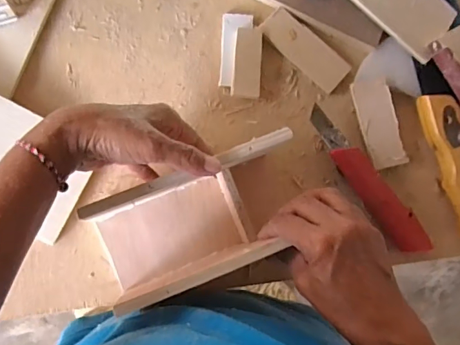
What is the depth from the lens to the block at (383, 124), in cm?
43.5
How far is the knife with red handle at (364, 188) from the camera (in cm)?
42.4
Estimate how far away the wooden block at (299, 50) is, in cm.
44.1
